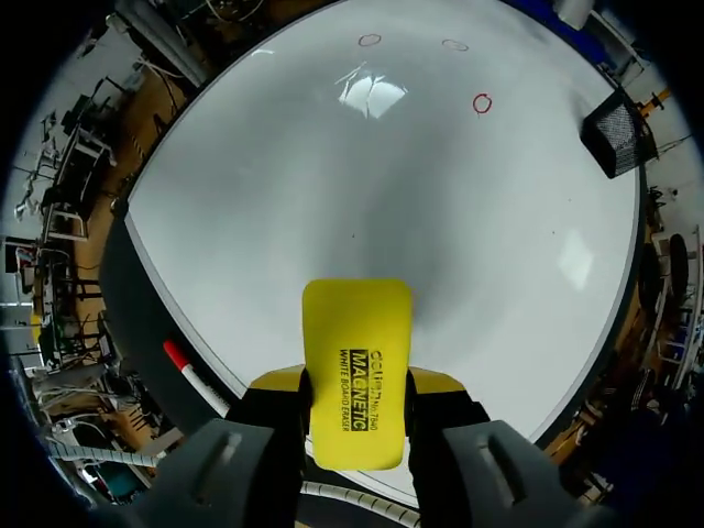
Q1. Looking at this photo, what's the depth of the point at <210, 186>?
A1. 0.181 meters

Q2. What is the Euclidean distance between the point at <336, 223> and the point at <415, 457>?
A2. 0.151 meters

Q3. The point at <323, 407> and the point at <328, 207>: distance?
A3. 0.134 meters

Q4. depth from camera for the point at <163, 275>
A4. 0.184 meters

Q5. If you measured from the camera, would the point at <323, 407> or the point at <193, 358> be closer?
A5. the point at <323, 407>

